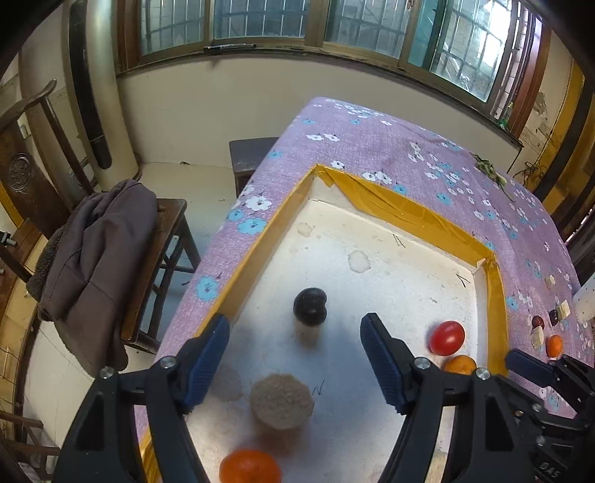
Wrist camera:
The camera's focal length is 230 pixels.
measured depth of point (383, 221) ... 22.3 centimetres
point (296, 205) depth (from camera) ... 19.9 centimetres
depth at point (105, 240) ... 41.1 centimetres
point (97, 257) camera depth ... 38.3 centimetres
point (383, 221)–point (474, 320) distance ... 14.8 centimetres
